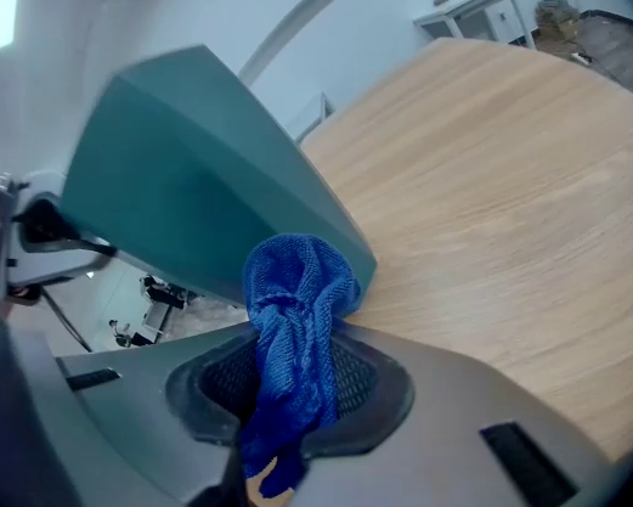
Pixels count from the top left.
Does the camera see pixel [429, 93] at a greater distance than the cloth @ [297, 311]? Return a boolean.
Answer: true
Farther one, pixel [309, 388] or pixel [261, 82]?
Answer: Of pixel [309, 388] and pixel [261, 82], the camera is farther from pixel [261, 82].
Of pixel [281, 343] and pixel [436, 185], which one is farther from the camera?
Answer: Of pixel [436, 185] and pixel [281, 343], the one sitting further away is pixel [436, 185].
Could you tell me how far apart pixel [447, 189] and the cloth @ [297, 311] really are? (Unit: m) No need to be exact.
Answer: The direct distance between pixel [447, 189] and the cloth @ [297, 311] works out to 0.24 metres.
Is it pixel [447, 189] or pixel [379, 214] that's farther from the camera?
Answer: Between pixel [447, 189] and pixel [379, 214], the one lying at greater depth is pixel [379, 214].
